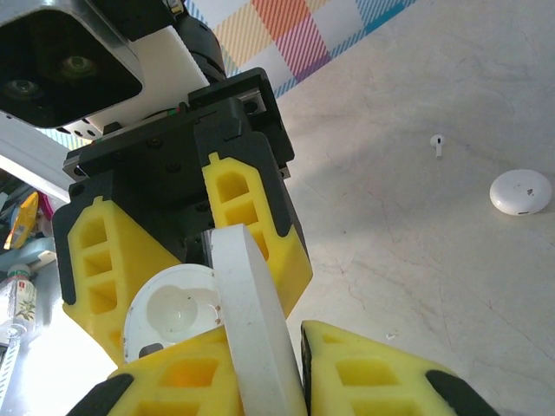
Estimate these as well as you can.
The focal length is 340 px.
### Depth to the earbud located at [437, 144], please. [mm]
415 mm

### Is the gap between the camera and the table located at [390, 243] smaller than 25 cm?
No

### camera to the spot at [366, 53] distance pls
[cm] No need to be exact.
62 cm

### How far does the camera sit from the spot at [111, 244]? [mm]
119 mm

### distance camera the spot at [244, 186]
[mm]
120 mm

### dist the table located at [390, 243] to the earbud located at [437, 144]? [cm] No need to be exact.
14 cm

